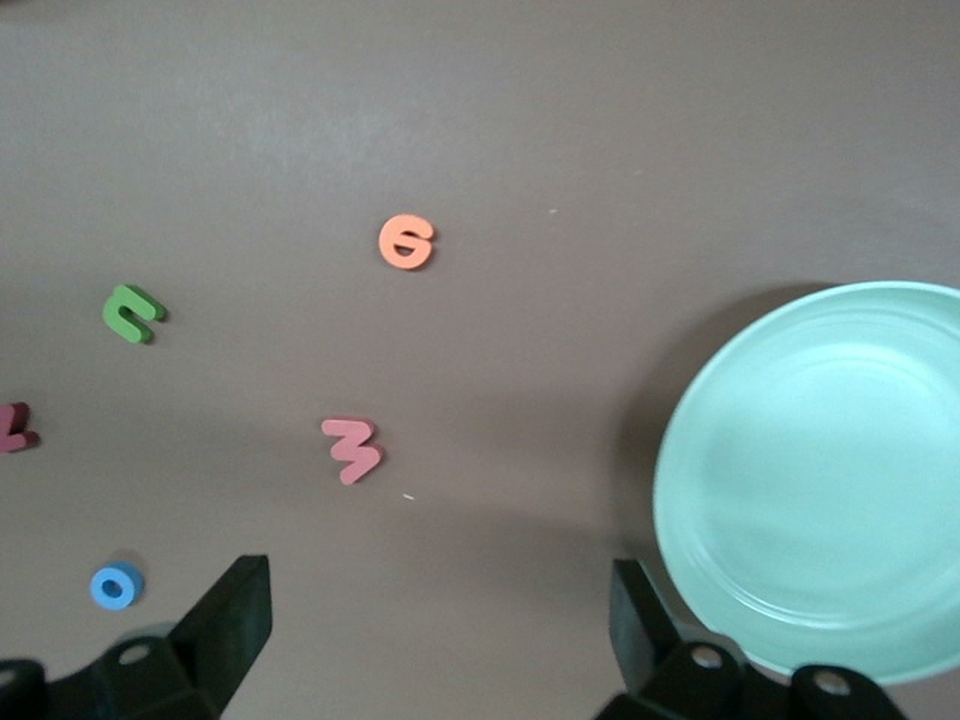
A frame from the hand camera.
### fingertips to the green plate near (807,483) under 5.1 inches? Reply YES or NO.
NO

